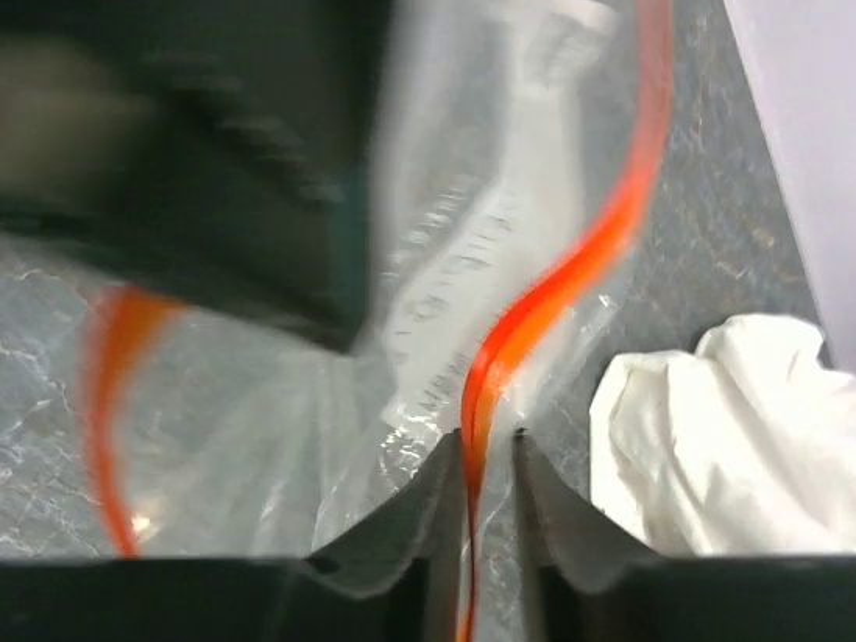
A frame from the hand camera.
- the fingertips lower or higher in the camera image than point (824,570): higher
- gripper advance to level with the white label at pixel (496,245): 23 centimetres
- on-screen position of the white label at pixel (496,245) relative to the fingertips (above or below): above
